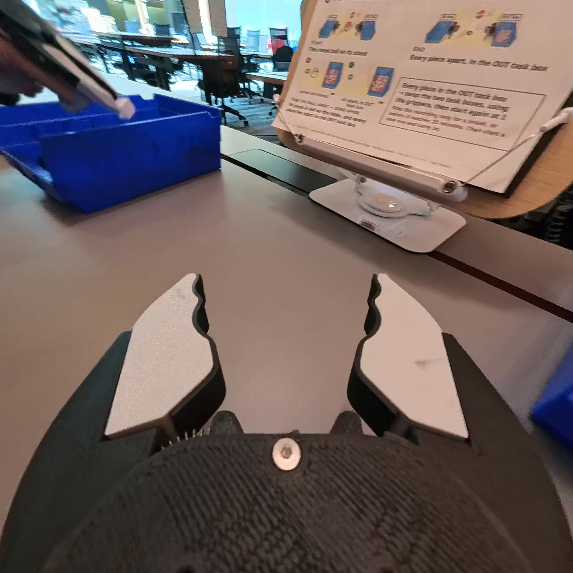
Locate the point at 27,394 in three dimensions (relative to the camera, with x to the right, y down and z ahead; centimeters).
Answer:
(-19.2, 8.0, 17.8)

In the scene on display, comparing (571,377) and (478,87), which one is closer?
(571,377)

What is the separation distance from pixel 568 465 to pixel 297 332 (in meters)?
0.21

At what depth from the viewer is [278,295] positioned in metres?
0.26

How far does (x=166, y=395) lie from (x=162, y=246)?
0.949 ft

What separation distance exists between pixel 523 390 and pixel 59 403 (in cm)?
36.4

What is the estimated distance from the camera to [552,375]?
210mm

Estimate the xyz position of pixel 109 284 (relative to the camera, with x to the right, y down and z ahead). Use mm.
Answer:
(-191, -2, 259)

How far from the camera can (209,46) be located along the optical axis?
311.0cm

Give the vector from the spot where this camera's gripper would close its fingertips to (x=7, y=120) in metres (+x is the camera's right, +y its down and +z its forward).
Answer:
(-0.439, -0.254, 0.234)

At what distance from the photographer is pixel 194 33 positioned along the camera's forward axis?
2.10m

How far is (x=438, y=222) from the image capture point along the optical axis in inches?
15.11

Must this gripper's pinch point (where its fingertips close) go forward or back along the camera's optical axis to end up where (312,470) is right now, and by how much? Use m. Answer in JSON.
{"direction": "back", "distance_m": 0.097}

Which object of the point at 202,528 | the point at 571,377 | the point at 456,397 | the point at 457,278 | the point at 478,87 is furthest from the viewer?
the point at 457,278

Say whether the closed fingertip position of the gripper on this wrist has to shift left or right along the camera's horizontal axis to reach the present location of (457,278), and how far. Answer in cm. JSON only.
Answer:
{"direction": "right", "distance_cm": 21.0}

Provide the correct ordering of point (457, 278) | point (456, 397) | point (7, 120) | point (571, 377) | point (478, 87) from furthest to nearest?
point (7, 120) → point (457, 278) → point (478, 87) → point (571, 377) → point (456, 397)

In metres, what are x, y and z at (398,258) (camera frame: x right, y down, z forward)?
(0.149, -0.037, 0.319)

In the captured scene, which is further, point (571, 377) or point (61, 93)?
point (61, 93)

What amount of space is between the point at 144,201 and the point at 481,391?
0.46 metres

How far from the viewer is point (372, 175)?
28.5cm

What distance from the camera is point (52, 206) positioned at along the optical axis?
0.36 meters

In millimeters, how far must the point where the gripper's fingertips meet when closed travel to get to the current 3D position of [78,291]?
242

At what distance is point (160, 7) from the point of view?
4329mm

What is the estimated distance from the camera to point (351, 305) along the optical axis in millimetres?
257

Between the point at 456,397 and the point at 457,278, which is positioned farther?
the point at 457,278

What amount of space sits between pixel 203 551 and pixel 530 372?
0.949 ft

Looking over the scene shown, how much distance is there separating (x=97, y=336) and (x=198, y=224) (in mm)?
197
